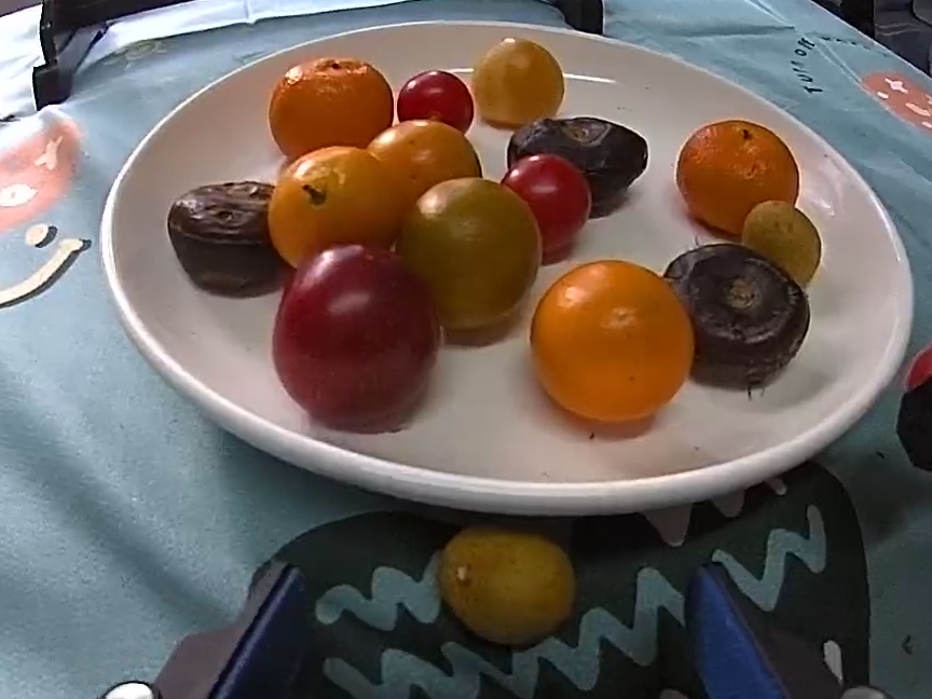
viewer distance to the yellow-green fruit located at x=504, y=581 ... 12 centimeters
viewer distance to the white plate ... 16 centimeters
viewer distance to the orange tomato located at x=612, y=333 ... 14 centimeters
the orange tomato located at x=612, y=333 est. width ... 4 centimeters
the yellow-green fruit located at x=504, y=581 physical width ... 3 centimeters
